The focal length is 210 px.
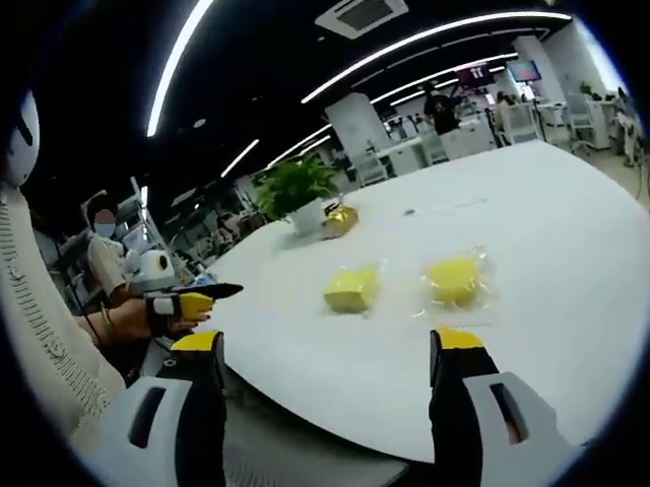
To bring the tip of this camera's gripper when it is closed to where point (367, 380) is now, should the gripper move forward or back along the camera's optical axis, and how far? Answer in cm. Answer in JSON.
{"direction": "forward", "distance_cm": 10.0}

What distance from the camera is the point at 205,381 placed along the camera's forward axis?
6.0 cm

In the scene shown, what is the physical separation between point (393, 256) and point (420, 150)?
312.4cm

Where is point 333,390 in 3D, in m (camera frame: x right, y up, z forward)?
(0.010, -0.200, 0.235)

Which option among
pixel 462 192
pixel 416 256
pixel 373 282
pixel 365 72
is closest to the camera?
pixel 373 282

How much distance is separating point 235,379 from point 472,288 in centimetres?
43.6

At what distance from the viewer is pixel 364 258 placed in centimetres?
53.1

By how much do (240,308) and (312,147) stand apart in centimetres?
543.6

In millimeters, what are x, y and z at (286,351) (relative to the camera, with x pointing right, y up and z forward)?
(-71, -203, 349)

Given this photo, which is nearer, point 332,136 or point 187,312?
point 187,312

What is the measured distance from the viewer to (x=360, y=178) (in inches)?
143.21

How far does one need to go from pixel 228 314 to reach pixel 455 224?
0.70 metres

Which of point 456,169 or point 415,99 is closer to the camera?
point 456,169

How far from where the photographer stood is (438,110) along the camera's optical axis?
207.4 centimetres

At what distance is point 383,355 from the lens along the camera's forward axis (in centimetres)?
25.3

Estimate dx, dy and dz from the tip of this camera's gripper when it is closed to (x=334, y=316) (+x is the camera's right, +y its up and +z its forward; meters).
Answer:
(0.005, -0.087, 0.257)

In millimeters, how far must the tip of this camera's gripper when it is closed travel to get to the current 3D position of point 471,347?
79

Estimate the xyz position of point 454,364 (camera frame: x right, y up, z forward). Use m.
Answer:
(0.051, -0.050, 0.064)

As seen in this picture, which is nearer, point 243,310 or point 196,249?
point 243,310

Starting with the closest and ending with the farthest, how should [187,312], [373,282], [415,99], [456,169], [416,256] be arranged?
[187,312]
[373,282]
[416,256]
[456,169]
[415,99]

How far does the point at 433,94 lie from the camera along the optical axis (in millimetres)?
2032

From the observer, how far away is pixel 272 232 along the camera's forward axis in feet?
4.93

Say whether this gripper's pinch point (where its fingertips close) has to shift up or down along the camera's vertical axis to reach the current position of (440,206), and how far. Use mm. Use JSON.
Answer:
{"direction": "up", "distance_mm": 155}

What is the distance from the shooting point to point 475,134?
214.9 cm

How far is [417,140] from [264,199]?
9.662ft

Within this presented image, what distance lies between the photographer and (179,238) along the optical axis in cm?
484.8

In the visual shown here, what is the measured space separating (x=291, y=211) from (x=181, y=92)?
124.67 inches
